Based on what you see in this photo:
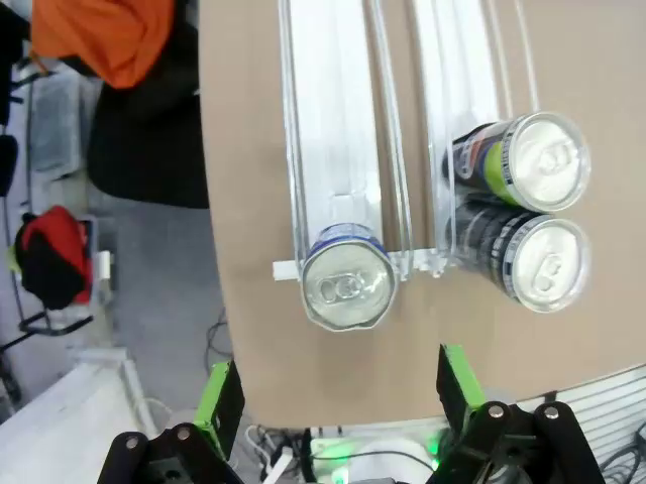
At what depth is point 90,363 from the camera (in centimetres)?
138.1

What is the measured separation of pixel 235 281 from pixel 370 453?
348 mm

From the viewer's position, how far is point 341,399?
36.3cm

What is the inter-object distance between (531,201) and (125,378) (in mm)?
1653

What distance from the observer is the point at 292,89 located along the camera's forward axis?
0.985 feet

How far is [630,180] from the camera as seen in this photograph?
30.2cm

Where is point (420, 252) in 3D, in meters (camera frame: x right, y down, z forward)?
(0.082, -0.008, 0.325)

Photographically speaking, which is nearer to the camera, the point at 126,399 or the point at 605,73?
the point at 605,73

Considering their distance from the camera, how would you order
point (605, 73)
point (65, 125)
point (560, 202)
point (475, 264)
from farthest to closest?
point (65, 125), point (605, 73), point (475, 264), point (560, 202)

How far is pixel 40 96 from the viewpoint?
1014mm

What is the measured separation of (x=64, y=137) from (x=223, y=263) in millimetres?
1232

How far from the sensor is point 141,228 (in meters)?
1.269

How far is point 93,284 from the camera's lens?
3.813 ft

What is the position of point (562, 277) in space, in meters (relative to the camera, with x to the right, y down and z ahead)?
(0.134, 0.009, 0.181)

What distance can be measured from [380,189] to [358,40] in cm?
13.9

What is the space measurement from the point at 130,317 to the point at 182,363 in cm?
28.9

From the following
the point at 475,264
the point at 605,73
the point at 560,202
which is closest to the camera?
the point at 560,202

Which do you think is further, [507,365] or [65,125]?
[65,125]

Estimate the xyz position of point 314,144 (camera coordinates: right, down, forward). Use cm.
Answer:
(-1.4, -10.2, 30.8)

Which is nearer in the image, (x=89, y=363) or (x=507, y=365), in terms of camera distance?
(x=507, y=365)

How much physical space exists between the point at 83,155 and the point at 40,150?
0.200m

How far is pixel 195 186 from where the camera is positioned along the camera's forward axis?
824mm

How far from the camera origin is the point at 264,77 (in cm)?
30.0
